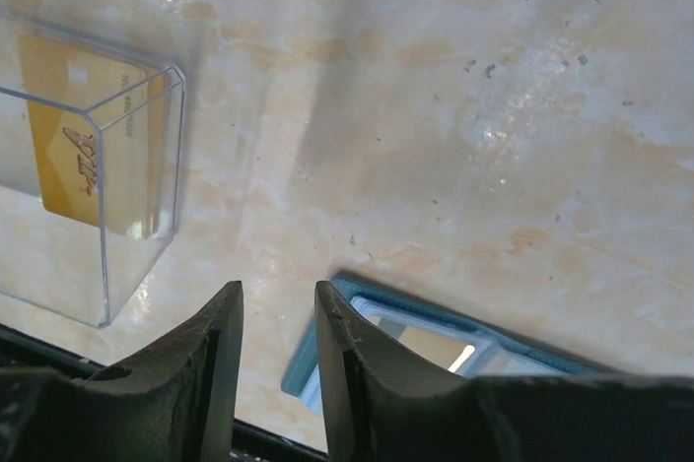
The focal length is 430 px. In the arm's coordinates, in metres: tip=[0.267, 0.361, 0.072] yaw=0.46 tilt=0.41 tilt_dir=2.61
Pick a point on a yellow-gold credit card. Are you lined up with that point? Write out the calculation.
Yellow-gold credit card: at (73, 77)
Going straight down, the gripper lands at: (309, 214)
Offset right in the picture ~ -0.105 m
Offset up in the picture ~ 0.056 m
Picture right, in the arm's axes = (cos(yaw), sin(yaw)) = (cos(0.46), sin(0.46)) = (0.896, 0.444)
Picture up, in the arm's axes = (-sin(yaw), cos(yaw)) = (-0.444, 0.896)
Move = offset right * picture right + offset up * picture up = -0.105 * (0.896, 0.444) + 0.056 * (-0.444, 0.896) = (-0.119, 0.004) m
Goal = tip + move = (0.267, 0.361) + (-0.119, 0.004) = (0.148, 0.365) m
Distance to move = sqrt((-0.119)**2 + 0.004**2) = 0.119 m
Lined up (within 0.02 m)? 0.119 >= 0.02, so no
